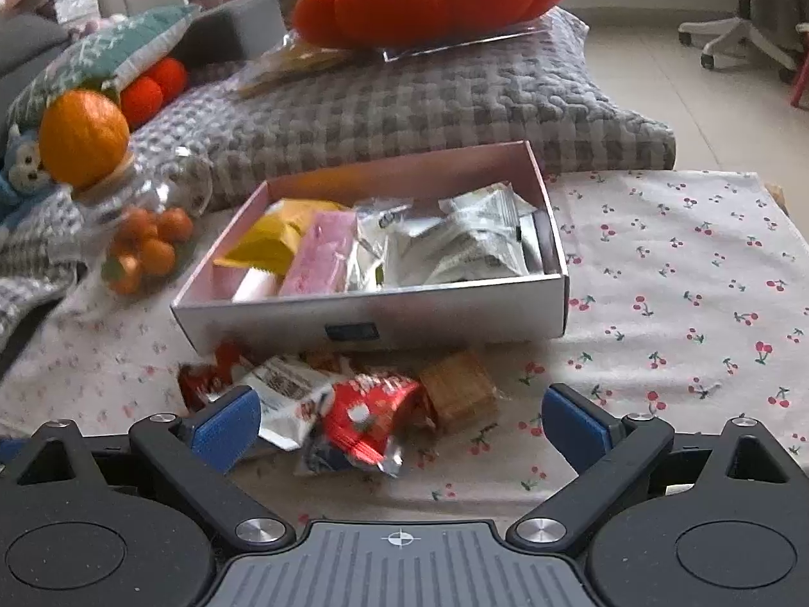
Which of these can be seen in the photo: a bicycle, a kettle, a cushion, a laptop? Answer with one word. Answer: Cushion
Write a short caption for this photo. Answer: A robot gripper reaches toward wrapped snacks on a patterned cloth.
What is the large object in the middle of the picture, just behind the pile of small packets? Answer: It is an open box with a pale outside and a pinkish inside, holding several packets.
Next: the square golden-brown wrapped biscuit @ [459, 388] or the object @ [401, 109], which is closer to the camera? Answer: The square golden-brown wrapped biscuit is closer to the camera.
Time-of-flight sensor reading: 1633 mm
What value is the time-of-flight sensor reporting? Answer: The time-of-flight sensor is reporting 1633 mm.
